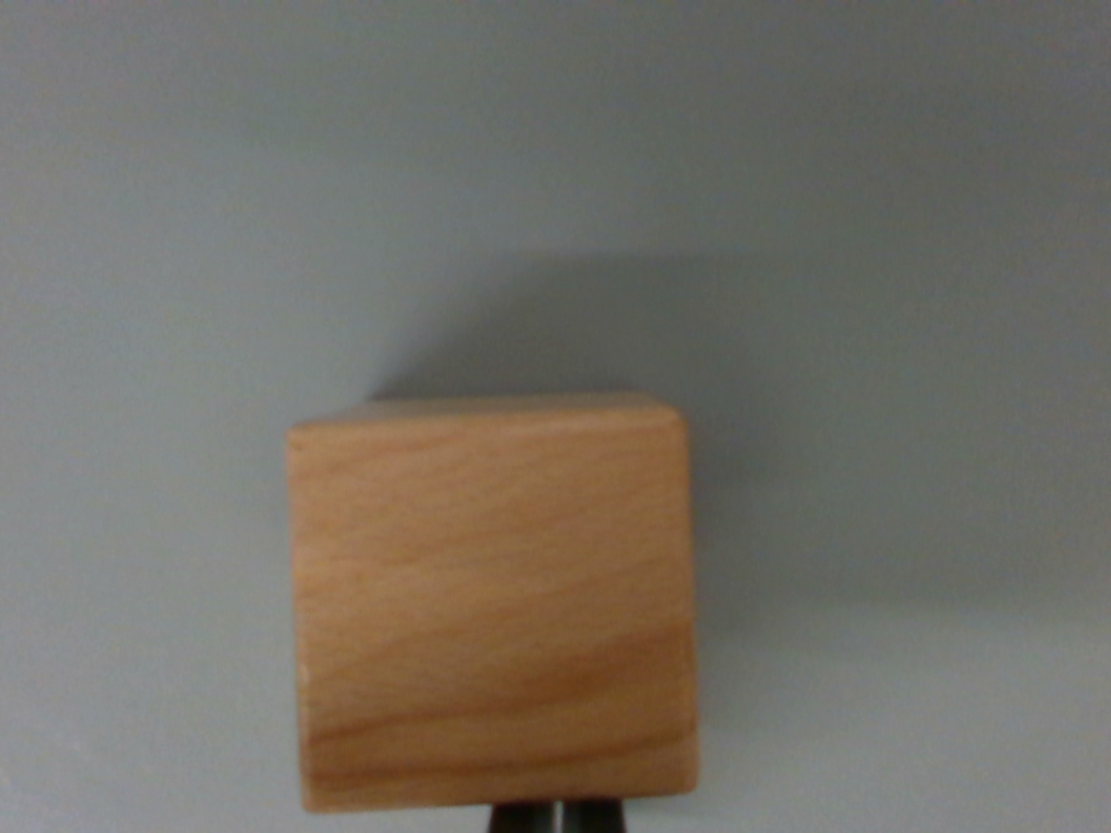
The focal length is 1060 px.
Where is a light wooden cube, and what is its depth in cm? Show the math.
Position in the image: (495, 594)
Endpoints: (296, 609), (691, 592)
Size in pixels = sqrt((691 - 296)**2 + (609 - 592)**2) = 395 px
Actual size ~ 4.2 cm
Depth = focal length * actual size / size in pixels = 1060 * 4.2 / 395 = 11.3 cm
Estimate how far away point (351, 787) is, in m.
0.113
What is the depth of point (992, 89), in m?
0.151
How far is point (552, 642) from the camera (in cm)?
11.3
